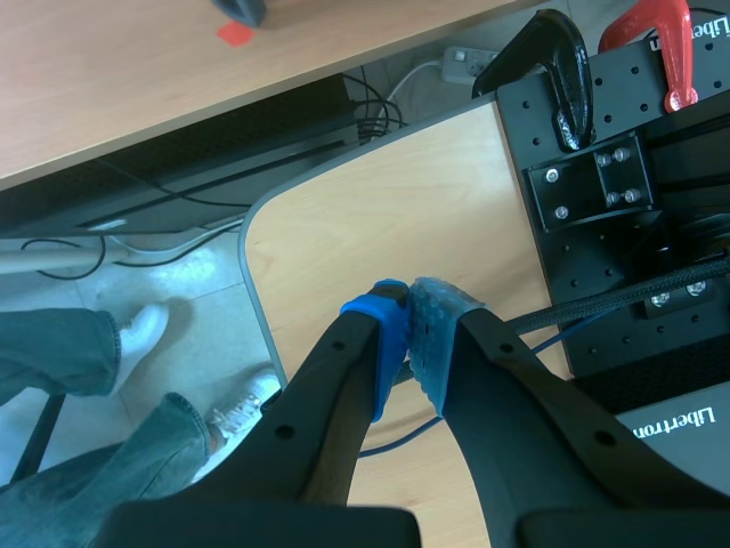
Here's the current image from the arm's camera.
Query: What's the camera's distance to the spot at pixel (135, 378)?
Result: about 1.124 metres
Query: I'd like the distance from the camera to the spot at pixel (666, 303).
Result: about 0.362 metres
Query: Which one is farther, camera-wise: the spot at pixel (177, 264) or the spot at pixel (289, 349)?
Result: the spot at pixel (177, 264)
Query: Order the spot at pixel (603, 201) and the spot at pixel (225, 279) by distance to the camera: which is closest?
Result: the spot at pixel (603, 201)
